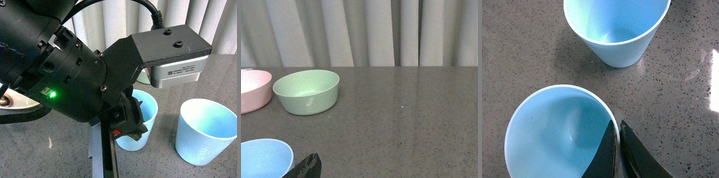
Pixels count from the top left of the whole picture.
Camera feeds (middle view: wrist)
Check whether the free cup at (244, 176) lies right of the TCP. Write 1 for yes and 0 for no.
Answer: 0
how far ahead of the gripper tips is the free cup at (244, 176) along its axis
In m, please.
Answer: 0.092 m
